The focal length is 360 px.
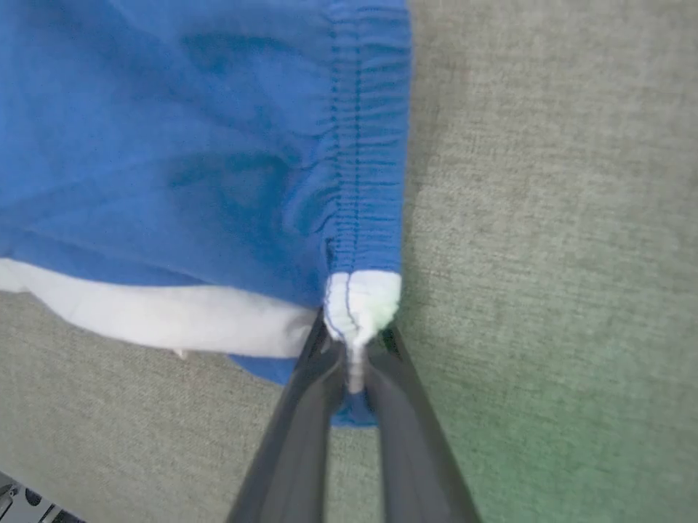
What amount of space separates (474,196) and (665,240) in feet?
0.14

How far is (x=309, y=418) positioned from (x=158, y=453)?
0.08m

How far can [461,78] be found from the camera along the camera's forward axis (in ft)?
0.28

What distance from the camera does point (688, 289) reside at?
0.248 feet

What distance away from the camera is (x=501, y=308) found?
8.5 centimetres

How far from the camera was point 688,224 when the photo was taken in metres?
0.07

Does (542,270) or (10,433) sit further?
(10,433)

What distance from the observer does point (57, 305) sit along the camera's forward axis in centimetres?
10.4

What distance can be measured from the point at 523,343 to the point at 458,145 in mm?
50

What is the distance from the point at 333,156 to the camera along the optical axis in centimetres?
8.5

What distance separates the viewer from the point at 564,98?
8.1 cm

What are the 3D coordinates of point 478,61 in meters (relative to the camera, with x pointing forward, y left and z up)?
(0.086, -0.031, 0.049)

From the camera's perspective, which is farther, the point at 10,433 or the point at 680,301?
the point at 10,433

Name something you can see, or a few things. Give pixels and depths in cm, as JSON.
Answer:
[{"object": "gathered waistband", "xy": [367, 145], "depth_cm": 8.4}]

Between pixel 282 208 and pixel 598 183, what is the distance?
2.91 inches

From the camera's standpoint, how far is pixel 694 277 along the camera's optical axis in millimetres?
75

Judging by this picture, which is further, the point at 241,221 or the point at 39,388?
the point at 39,388

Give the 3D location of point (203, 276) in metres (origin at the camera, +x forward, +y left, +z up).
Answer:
(0.090, 0.036, -0.004)
